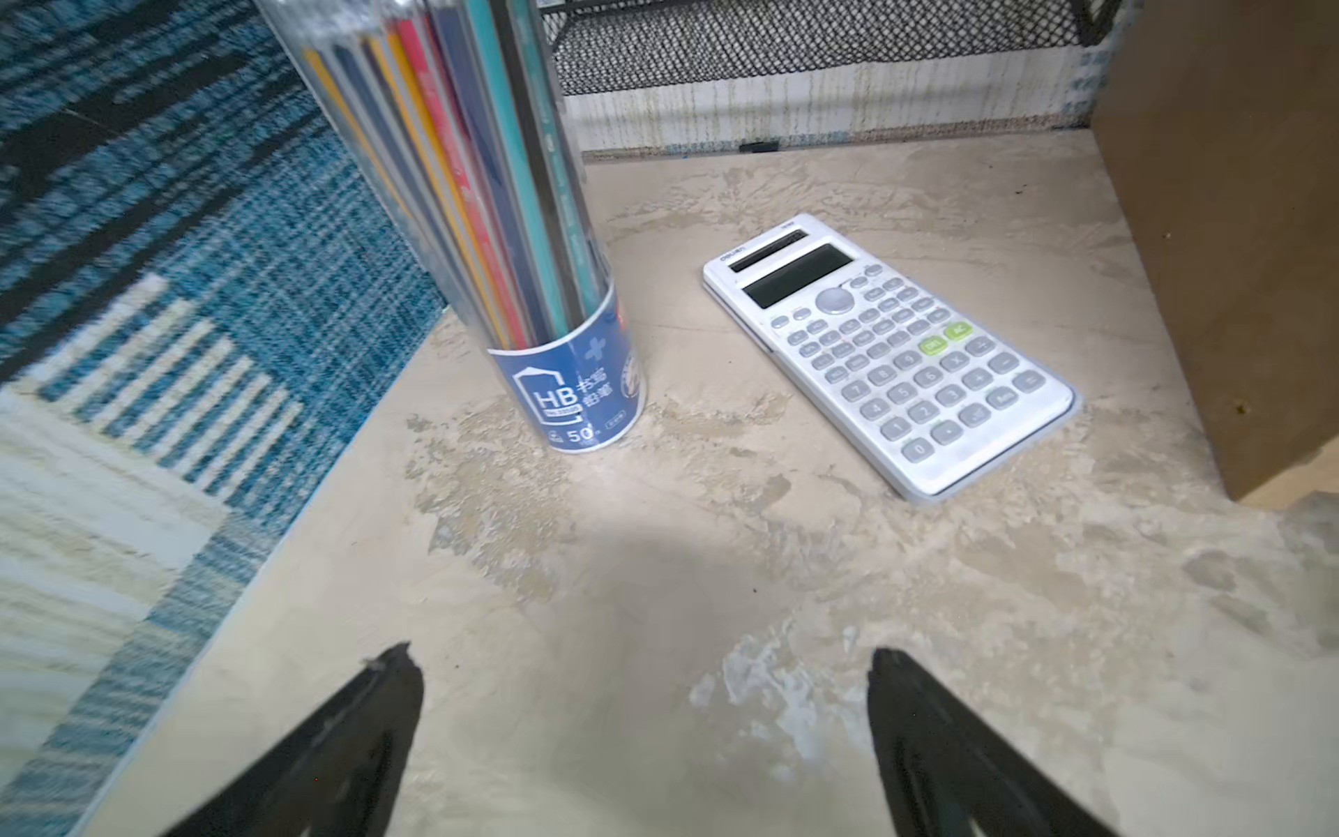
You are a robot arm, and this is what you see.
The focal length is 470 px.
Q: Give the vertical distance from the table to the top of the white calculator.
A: The top of the white calculator is 0.7 in above the table.
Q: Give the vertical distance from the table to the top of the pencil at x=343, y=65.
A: Measured up from the table, the highest point of the pencil at x=343, y=65 is at 6.5 in.
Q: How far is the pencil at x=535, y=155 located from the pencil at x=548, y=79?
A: Between the pencil at x=535, y=155 and the pencil at x=548, y=79, the distance is 0.8 in.
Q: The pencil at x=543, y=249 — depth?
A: The pencil at x=543, y=249 lies at roughly 6.3 in from the camera.
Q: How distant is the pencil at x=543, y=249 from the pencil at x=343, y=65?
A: The distance of the pencil at x=343, y=65 from the pencil at x=543, y=249 is about 2.6 in.
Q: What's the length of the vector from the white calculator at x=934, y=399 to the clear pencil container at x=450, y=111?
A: Between the white calculator at x=934, y=399 and the clear pencil container at x=450, y=111, the distance is 7.7 in.
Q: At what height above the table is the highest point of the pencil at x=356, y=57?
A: Measured up from the table, the highest point of the pencil at x=356, y=57 is at 6.4 in.
